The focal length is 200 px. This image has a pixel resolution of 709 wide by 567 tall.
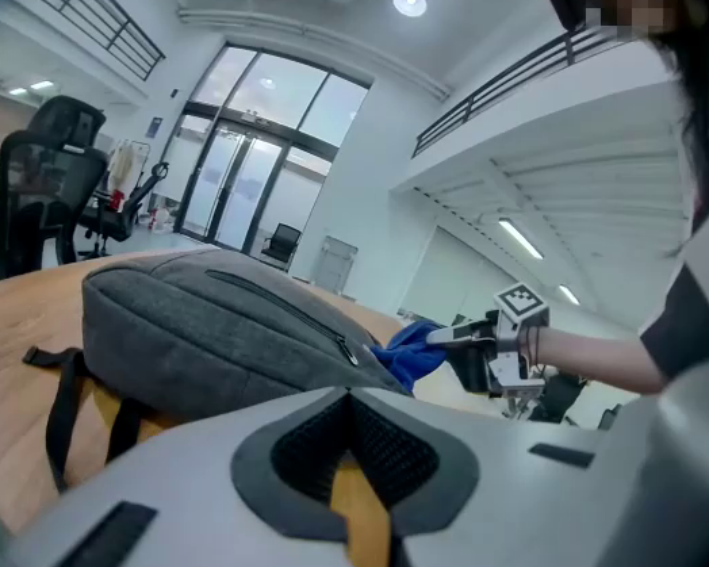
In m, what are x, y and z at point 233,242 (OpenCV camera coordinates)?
(-2.399, -0.816, 3.647)

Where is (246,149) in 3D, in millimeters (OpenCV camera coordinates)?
(-2084, -2652, 3300)

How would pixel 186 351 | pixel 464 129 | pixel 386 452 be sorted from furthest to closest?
pixel 464 129, pixel 186 351, pixel 386 452

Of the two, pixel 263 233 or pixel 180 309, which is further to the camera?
pixel 263 233

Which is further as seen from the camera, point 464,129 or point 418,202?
point 418,202

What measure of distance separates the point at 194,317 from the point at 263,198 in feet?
13.578

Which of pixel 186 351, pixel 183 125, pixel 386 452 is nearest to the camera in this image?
pixel 386 452

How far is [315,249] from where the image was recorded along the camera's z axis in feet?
12.000

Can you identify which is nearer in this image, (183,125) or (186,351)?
(186,351)

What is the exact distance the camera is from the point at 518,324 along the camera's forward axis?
9.50 inches

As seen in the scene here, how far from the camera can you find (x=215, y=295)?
16.5 cm

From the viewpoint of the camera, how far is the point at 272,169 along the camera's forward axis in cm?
348.2

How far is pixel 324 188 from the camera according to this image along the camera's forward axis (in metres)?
3.476

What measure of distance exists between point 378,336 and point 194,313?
601 mm

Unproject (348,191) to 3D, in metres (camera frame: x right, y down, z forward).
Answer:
(-0.102, -1.685, 3.550)

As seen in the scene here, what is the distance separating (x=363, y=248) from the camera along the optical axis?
3.811 metres

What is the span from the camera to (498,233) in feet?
12.258

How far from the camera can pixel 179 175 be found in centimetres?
308.3

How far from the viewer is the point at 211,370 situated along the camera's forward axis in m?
0.133

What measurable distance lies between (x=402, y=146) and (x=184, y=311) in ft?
14.531

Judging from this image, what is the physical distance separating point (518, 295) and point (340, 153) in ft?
13.003

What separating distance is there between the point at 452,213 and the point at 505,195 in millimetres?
1898

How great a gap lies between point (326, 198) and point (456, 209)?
2528 mm
